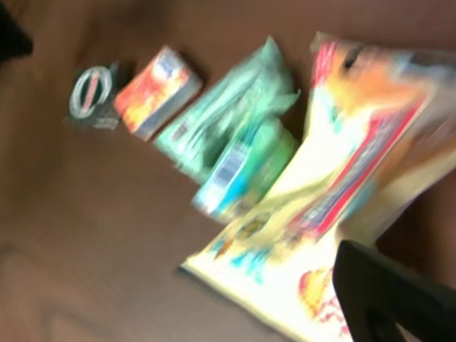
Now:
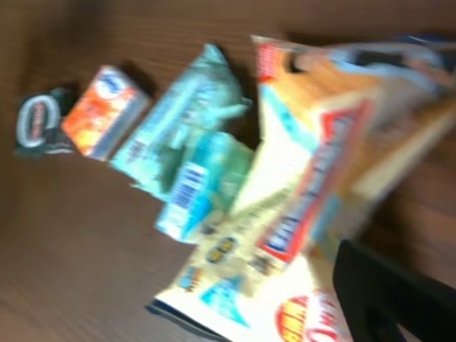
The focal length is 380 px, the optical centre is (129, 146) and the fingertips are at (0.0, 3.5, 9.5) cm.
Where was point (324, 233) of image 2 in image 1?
[352, 221]
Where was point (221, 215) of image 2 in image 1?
[255, 198]
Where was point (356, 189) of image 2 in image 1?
[390, 188]
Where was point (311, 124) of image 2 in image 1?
[357, 120]
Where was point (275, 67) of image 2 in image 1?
[333, 62]
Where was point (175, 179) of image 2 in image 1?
[215, 163]
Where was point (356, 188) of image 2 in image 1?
[391, 186]
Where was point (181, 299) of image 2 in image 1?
[209, 263]
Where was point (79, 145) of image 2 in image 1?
[126, 122]
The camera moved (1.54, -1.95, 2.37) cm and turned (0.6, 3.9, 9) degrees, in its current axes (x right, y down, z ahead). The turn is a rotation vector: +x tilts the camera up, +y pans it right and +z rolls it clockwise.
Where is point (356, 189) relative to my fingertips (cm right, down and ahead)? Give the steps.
Same point in image 1: (390, 188)
Lens distortion: small
With the camera's turn undone = (390, 188) rotated by (-0.6, -3.9, -9) degrees = (357, 152)
Parallax in y = 152 - 189 = -37 px
Pixels from centre = 152 - 146 = 6 px
Depth = (focal length * move down - pixels from centre * move ahead) / parallax = (380 * (-1.95) - 6 * 2.37) / (-37) = (-741 - 14.22) / (-37) = -755.22 / (-37) = 20.4 cm
Right of the camera = (x - centre x) * depth / focal length = (356 - 129) * 20.4 / 380 = 12.2 cm
Down from the camera = (y - centre y) * depth / focal length = (189 - 146) * 20.4 / 380 = 2.3 cm
Offset = (right, down, depth) - fingertips = (12.2, 2.3, 20.4) - (0.0, 3.5, 9.5) = (12.2, -1.2, 10.9) cm
Is that point where the fingertips would close? no
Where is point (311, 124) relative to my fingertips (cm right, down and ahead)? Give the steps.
Same point in image 1: (357, 120)
Lens distortion: small
With the camera's turn undone = (357, 120) rotated by (-0.6, -3.9, -9) degrees = (317, 93)
Parallax in y = 93 - 124 = -31 px
Pixels from centre = 93 - 146 = -53 px
Depth = (focal length * move down - pixels from centre * move ahead) / parallax = (380 * (-1.95) - (-53) * 2.37) / (-31) = (-741 - (-125.61)) / (-31) = -615.39 / (-31) = 19.9 cm
Right of the camera = (x - centre x) * depth / focal length = (311 - 129) * 19.9 / 380 = 9.5 cm
Down from the camera = (y - centre y) * depth / focal length = (124 - 146) * 19.9 / 380 = -1.2 cm
Offset = (right, down, depth) - fingertips = (9.5, -1.2, 19.9) - (0.0, 3.5, 9.5) = (9.5, -4.7, 10.4) cm
Is that point where the fingertips would close? no
